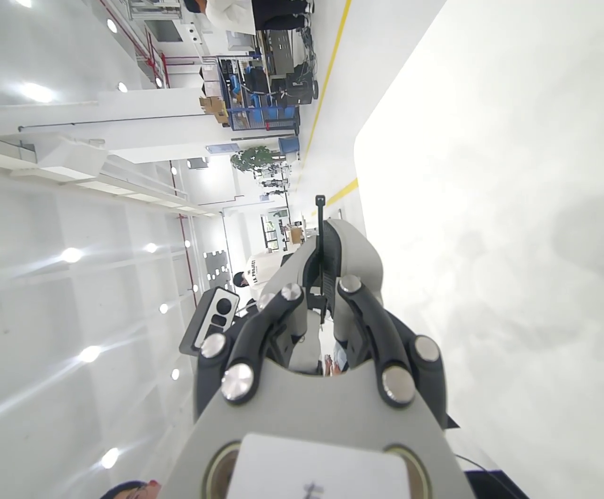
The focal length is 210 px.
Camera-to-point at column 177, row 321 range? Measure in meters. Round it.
Approximately 5.1 m
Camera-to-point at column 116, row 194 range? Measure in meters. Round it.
Approximately 4.5 m
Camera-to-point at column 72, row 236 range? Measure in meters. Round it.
Approximately 3.5 m
